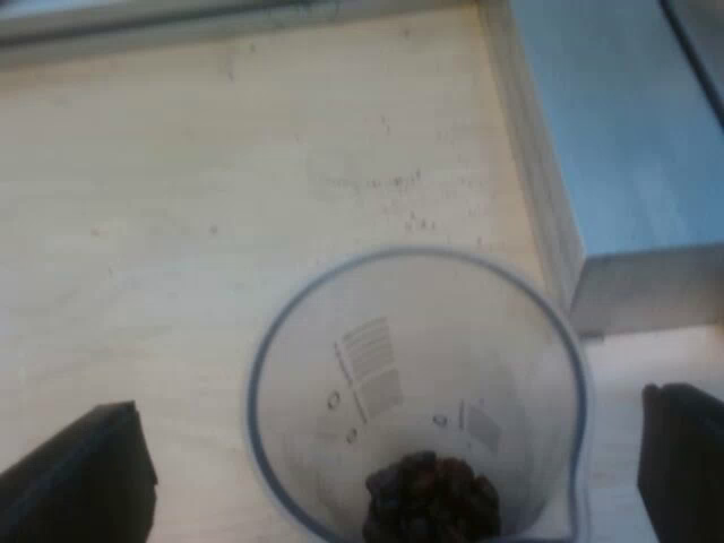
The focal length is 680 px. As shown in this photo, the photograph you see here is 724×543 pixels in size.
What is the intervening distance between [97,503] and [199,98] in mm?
248

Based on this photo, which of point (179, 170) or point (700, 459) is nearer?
point (700, 459)

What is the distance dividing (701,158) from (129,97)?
0.784 ft

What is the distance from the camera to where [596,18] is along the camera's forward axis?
0.241m

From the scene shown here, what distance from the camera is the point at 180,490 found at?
8.43 inches

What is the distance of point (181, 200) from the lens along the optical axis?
0.912 feet

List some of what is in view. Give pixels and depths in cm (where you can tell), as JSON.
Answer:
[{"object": "pale wooden table", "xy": [170, 204], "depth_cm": 27.7}, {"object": "beans", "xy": [430, 503], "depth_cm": 18.1}, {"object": "measuring glass", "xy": [373, 373]}, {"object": "coffee machine", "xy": [611, 136], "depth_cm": 21.1}]

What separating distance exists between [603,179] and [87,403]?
0.181 m

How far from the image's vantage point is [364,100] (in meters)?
0.299

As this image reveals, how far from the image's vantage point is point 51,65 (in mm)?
330

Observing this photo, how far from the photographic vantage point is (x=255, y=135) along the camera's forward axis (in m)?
0.294

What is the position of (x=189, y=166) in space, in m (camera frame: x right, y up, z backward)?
(-0.076, 0.051, -0.287)

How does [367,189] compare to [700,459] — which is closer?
[700,459]

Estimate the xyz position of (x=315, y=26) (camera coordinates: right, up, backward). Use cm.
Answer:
(-2.7, 12.4, -32.7)

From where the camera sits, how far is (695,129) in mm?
209

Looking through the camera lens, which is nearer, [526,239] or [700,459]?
[700,459]

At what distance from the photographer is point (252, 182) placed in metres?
0.280

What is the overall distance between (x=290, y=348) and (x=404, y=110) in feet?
0.628
